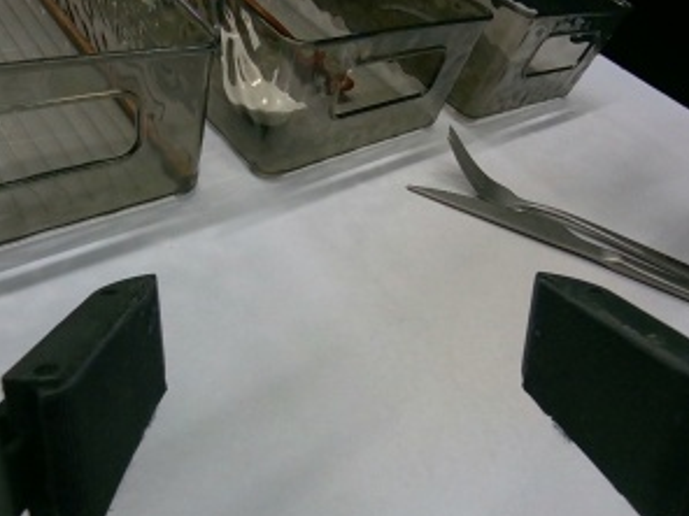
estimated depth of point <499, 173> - 13.3 inches
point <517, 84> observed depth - 14.5 inches
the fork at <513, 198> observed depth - 12.6 inches
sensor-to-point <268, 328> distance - 8.1 inches
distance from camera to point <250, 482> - 6.4 inches
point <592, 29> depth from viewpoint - 14.9 inches
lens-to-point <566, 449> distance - 8.3 inches
